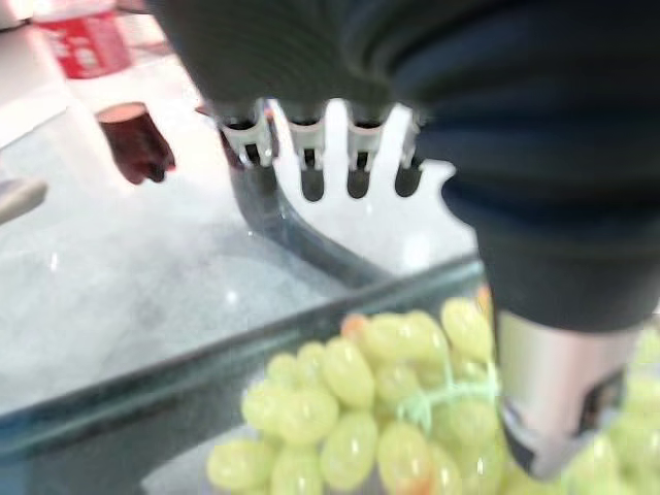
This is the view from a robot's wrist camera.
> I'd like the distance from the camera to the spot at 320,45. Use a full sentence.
In this image, the depth of the spot at 320,45 is roughly 6.4 cm.
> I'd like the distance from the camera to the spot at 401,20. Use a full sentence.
The spot at 401,20 sits 4.7 cm from the camera.
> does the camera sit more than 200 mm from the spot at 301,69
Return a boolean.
False
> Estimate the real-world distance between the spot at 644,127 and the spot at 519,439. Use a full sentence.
In the real scene, the spot at 644,127 and the spot at 519,439 are separated by 6.3 cm, point to point.
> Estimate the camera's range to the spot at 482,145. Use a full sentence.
In camera coordinates, the spot at 482,145 has a depth of 4.8 cm.
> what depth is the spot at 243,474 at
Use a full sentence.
The spot at 243,474 lies at roughly 11.9 cm from the camera.
